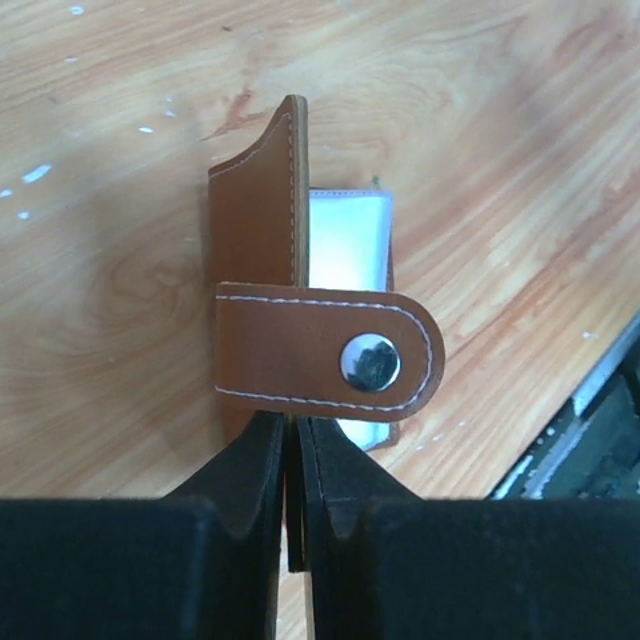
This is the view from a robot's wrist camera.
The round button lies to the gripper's right.
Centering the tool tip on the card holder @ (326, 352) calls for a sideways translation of 0.2 inches right.
